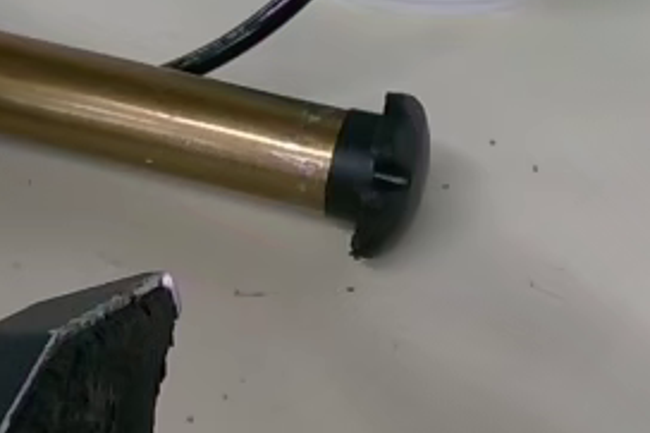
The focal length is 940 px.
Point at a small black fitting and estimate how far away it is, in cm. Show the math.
Position in the image: (376, 183)
Edges: (364, 256), (391, 93)
Apparent size = √((391 - 364)² + (256 - 93)²) = 165 px
True size ≈ 4.4 cm
Distance = focal length · true size / apparent size = 940 · 4.4 / 165 = 25.1 cm
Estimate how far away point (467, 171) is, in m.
0.282
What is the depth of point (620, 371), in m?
0.232
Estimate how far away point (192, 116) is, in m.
0.247
